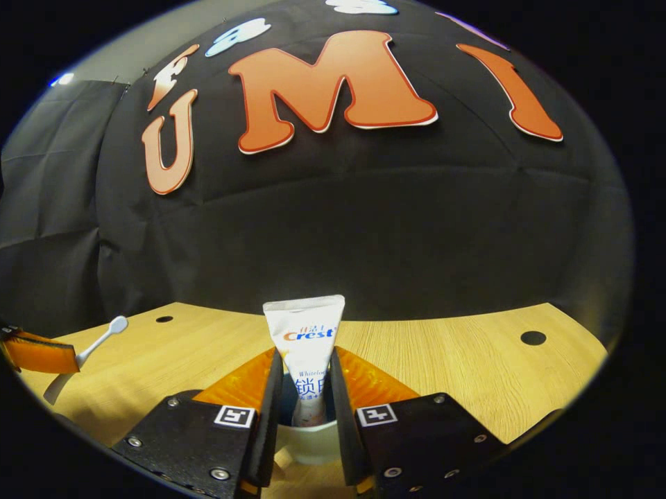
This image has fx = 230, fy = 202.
| depth to the toothpaste tube located at (x=306, y=333) | 126 mm |
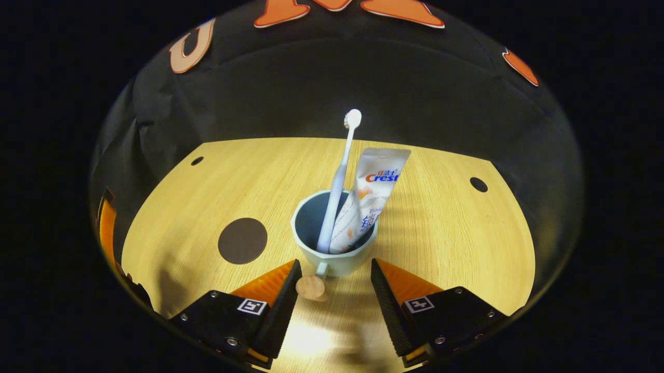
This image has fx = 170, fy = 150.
| depth to the surface at (x=455, y=184) | 283 mm |
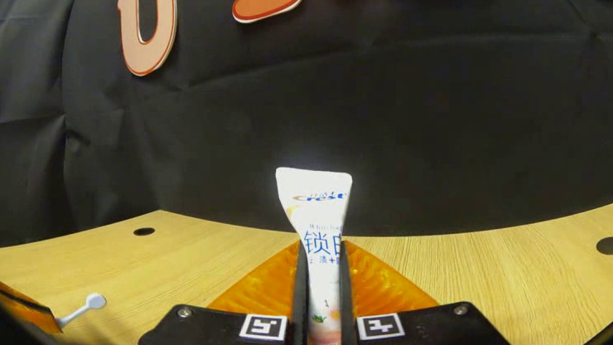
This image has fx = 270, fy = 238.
| depth to the toothpaste located at (x=316, y=225) | 146 mm |
